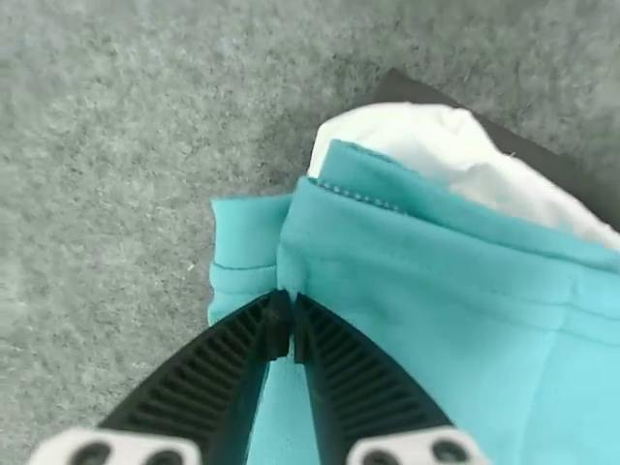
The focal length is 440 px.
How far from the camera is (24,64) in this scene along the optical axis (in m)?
0.151

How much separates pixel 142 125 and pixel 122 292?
2.61 inches

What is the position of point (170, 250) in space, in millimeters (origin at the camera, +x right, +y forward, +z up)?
(-58, 171, -7)

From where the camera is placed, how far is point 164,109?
0.157m

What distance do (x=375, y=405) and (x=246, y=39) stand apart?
0.126 metres

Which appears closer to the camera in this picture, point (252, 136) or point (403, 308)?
point (403, 308)

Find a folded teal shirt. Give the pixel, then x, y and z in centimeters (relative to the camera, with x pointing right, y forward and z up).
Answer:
(436, 321), at (3.7, 13.7, -2.8)

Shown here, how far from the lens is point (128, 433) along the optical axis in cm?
7.6

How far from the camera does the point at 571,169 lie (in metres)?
0.168

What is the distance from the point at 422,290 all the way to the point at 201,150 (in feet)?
0.306

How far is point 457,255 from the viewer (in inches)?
5.21

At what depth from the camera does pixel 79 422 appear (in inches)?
7.47

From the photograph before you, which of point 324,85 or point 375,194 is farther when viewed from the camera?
point 324,85

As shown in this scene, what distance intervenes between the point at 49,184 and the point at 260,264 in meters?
0.089

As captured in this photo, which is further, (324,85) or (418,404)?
(324,85)

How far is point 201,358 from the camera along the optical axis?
0.327 ft

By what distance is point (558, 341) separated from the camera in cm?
13.9

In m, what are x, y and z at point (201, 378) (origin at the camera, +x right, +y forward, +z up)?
(-0.025, 0.093, -0.031)
